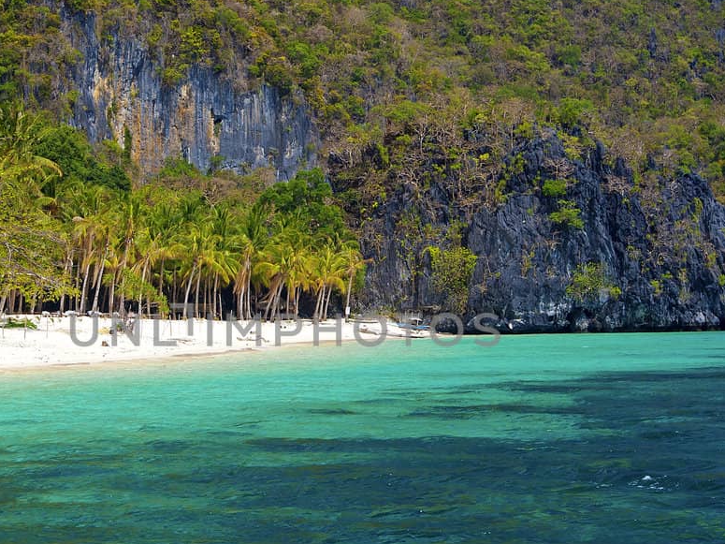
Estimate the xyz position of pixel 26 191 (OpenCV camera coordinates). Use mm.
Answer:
(-20756, -4964, 61120)

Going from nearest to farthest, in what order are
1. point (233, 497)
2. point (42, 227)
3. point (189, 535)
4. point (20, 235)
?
point (189, 535), point (233, 497), point (20, 235), point (42, 227)

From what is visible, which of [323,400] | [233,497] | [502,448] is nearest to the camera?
[233,497]

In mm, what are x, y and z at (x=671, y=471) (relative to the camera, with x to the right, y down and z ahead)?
(4712, 3074, 15745)

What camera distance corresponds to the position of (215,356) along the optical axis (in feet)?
166

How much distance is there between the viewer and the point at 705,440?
1965 centimetres

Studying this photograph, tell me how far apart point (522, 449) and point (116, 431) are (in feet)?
26.0

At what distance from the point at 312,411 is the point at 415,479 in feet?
32.6

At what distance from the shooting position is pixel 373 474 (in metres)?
15.2

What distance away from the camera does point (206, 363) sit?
146 feet

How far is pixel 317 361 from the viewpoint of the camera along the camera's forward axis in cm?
4779

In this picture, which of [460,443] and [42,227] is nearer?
[460,443]

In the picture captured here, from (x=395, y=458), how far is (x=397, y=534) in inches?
226

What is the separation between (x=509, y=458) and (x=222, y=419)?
309 inches

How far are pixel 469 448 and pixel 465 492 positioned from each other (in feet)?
14.6

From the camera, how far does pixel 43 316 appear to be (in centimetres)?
6586

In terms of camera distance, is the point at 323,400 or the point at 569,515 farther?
the point at 323,400

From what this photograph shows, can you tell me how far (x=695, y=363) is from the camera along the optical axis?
49.2m

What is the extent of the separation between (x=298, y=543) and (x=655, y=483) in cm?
629

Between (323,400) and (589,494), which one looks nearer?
(589,494)

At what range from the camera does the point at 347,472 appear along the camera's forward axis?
50.3ft

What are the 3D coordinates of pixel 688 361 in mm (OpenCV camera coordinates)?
(15993, 4489, 50920)

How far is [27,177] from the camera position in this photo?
67.3 m
